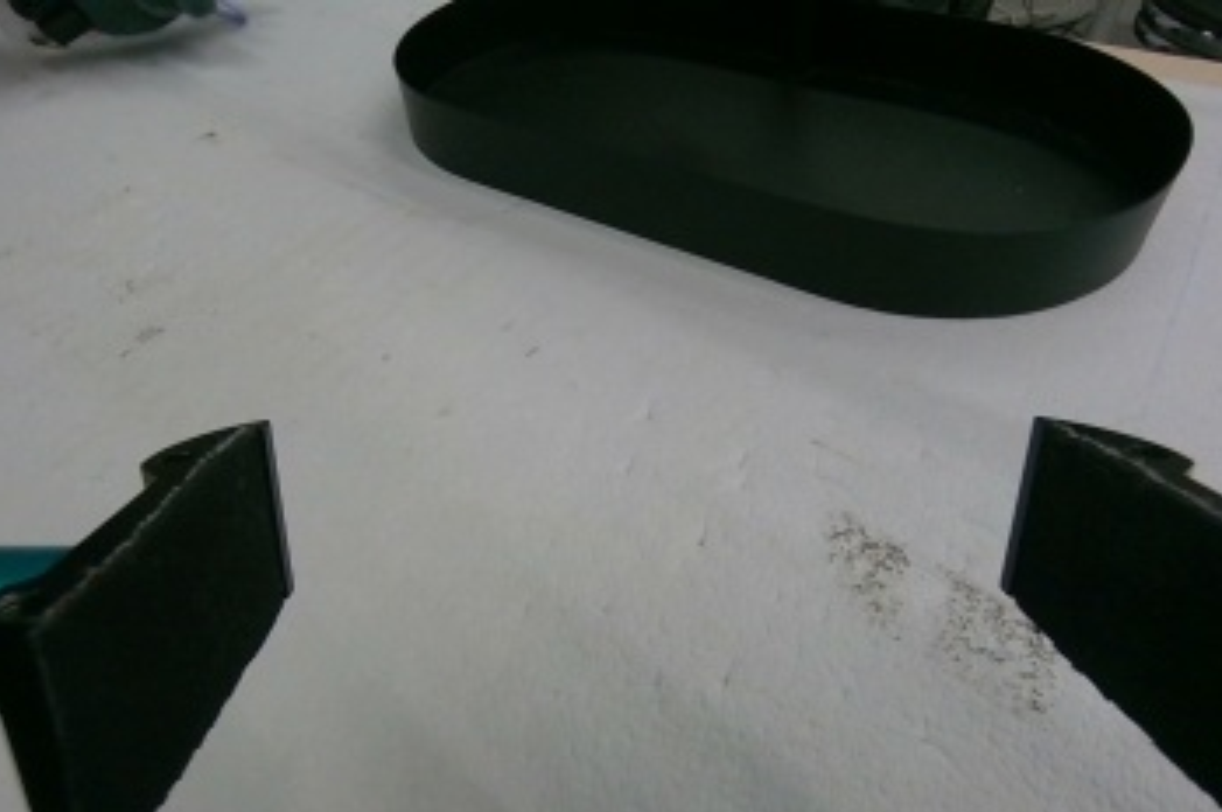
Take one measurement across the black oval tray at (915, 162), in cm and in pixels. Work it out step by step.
Actual size ≈ 28.2 cm
Edges: (399, 78), (1159, 204)
Size in pixels = √((1159 − 399)² + (204 − 78)²) = 770 px
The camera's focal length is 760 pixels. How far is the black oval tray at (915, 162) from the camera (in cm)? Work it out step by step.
Depth = focal length × actual size ÷ size in pixels = 760 × 28.2 ÷ 770 = 27.8 cm
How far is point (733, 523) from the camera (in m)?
0.177
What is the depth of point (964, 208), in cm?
25.8
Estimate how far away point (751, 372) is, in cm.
21.1
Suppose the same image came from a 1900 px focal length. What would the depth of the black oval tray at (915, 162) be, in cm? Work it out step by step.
Depth = focal length × actual size ÷ size in pixels = 1900 × 28.2 ÷ 770 = 69.6 cm
